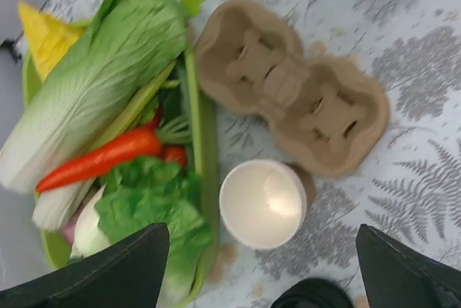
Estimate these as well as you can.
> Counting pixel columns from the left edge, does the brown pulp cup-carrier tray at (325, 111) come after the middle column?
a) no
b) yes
b) yes
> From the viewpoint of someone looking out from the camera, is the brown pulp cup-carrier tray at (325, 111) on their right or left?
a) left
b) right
b) right
